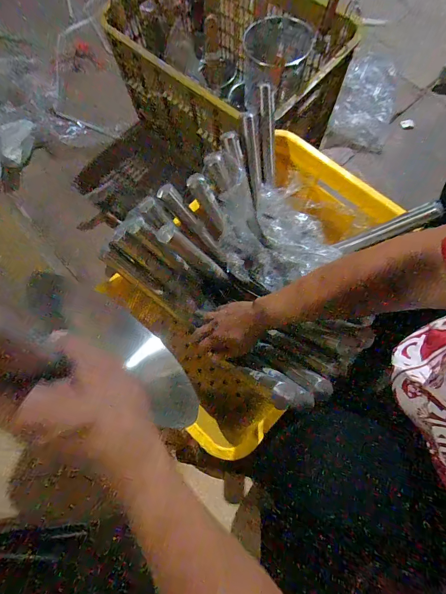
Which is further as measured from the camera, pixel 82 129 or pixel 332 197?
pixel 82 129

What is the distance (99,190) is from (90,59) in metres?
0.485

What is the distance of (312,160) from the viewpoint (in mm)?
600

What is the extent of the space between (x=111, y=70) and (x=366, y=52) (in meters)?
0.857

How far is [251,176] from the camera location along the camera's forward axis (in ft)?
1.936

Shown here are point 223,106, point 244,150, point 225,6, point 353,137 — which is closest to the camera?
point 244,150

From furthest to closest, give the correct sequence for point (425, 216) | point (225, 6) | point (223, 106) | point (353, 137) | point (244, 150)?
point (353, 137), point (225, 6), point (223, 106), point (244, 150), point (425, 216)

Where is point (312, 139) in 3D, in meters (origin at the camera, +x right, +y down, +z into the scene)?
(0.280, -0.495, 0.961)

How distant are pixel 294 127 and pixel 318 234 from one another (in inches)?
19.47

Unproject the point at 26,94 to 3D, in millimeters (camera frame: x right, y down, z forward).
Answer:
(-665, -685, 1037)

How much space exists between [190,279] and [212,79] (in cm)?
66.0

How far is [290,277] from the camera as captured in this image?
24.80 inches

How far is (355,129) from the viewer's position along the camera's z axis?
3.268ft

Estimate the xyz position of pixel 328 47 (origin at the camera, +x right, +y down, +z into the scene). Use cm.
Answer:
(24.9, -58.9, 72.5)

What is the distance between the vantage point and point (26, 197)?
1013 millimetres

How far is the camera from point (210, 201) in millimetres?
538

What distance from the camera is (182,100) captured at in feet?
2.480

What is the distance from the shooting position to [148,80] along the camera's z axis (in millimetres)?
772

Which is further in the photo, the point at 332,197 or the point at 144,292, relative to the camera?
the point at 332,197

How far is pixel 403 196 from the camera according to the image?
3.602 ft

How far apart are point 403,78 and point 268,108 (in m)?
0.883

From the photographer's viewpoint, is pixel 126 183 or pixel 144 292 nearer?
pixel 144 292

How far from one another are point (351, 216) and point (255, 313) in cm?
29.2
